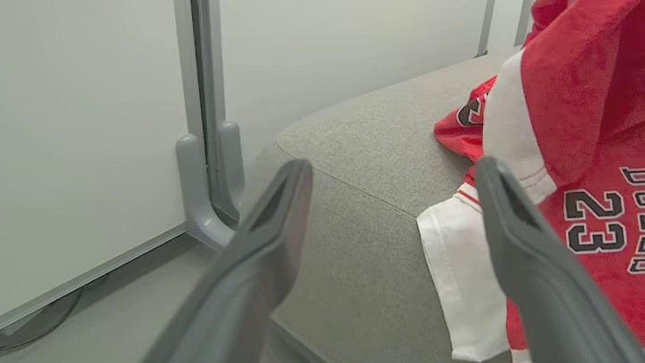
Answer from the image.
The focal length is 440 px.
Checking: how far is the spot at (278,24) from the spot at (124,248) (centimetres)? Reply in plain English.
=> In the real scene, the spot at (278,24) and the spot at (124,248) are separated by 45.2 cm, point to point.
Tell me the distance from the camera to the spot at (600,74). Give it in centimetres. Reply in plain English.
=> The estimated depth of the spot at (600,74) from the camera is 17.4 cm.
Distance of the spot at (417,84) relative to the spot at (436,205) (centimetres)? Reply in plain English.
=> Straight-line distance, the spot at (436,205) to the spot at (417,84): 32.7 cm.
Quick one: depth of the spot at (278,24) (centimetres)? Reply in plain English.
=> The distance between the camera and the spot at (278,24) comes out to 79.5 cm.
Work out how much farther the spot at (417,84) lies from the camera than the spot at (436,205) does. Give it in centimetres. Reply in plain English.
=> The camera's distance to the spot at (417,84) is greater than its distance to the spot at (436,205) by 27.5 cm.
